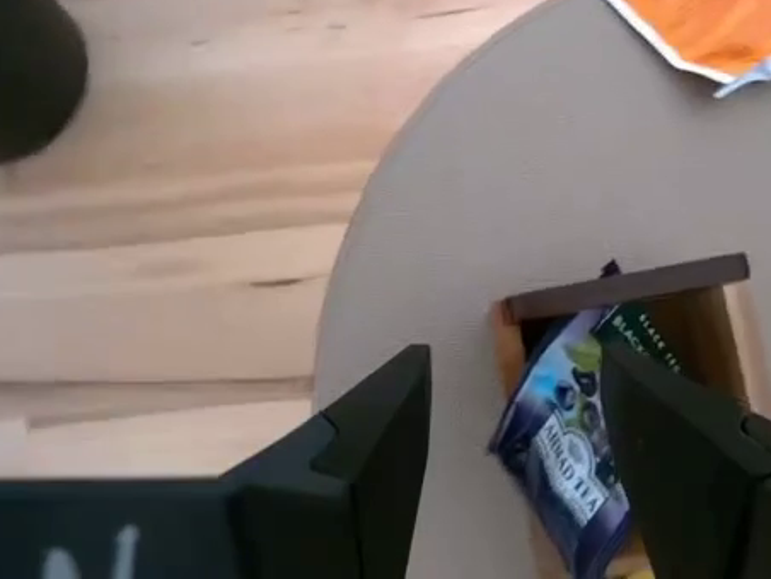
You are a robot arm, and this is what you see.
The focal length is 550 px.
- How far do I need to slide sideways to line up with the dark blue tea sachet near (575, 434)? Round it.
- right: 0.02 m
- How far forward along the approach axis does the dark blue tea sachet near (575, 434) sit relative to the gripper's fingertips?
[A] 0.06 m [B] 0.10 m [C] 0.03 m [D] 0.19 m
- C
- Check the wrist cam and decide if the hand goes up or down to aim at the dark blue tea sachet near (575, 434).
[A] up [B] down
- B
